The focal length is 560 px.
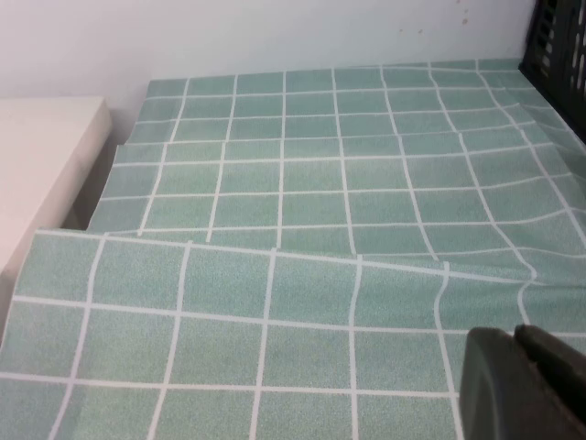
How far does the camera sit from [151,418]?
0.929ft

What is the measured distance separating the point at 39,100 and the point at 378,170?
1.195 ft

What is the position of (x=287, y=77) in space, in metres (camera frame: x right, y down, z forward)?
(-0.008, -0.154, 0.578)

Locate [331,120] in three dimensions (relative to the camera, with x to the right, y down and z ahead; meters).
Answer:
(0.034, -0.096, 0.509)

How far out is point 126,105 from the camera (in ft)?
2.003

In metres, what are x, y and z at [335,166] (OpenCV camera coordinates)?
(0.033, -0.048, 0.450)

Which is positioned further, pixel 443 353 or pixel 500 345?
pixel 443 353

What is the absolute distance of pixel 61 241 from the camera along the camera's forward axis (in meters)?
0.325

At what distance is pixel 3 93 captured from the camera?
599 millimetres

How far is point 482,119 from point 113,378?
369 millimetres

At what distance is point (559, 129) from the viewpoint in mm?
472

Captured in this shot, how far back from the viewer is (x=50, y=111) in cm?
55.8

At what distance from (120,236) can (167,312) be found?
0.052 m

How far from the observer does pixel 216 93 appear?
0.560 metres

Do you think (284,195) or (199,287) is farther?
(284,195)

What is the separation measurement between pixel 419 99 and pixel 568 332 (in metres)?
0.284

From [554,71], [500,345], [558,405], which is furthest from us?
[554,71]

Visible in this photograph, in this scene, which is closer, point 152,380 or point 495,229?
point 152,380

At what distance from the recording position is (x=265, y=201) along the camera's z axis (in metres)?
0.420

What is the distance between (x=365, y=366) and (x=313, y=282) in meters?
0.054

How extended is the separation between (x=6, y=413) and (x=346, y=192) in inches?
10.27

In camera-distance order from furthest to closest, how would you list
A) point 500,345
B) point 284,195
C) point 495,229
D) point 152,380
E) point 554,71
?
1. point 554,71
2. point 284,195
3. point 495,229
4. point 152,380
5. point 500,345

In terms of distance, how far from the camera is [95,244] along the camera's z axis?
1.057ft
